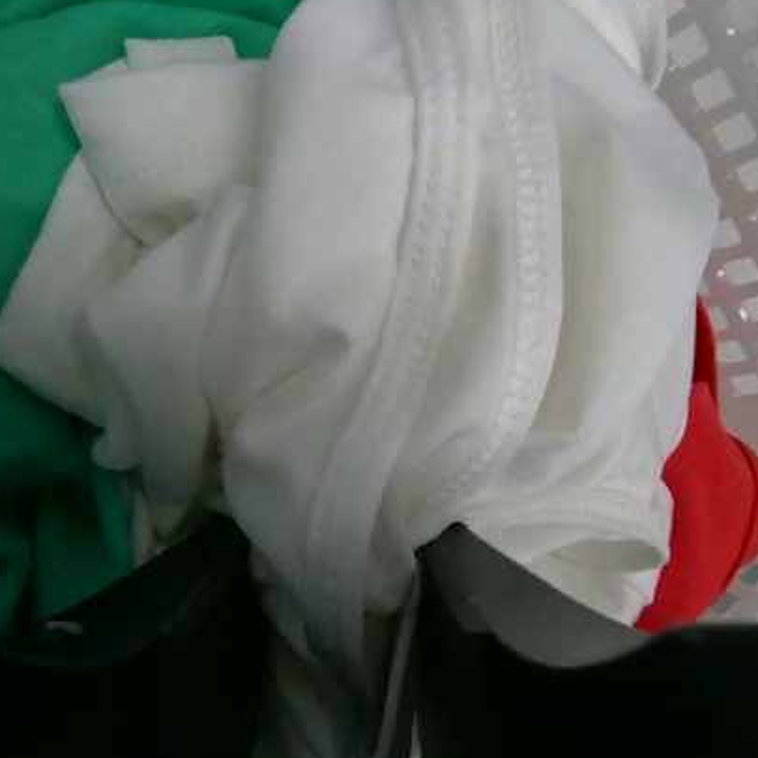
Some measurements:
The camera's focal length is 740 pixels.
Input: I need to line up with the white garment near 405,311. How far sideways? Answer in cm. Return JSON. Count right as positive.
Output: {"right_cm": 1.0}
